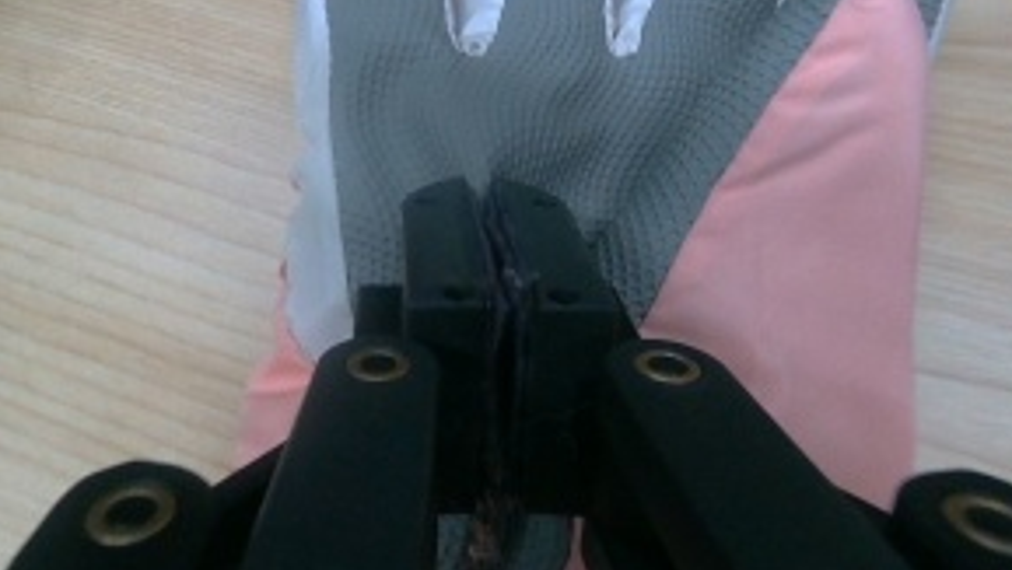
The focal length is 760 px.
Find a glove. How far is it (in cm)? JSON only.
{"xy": [677, 82], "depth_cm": 16.4}
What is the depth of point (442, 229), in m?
0.10
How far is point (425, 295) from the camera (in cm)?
8.0
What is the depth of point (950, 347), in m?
0.14
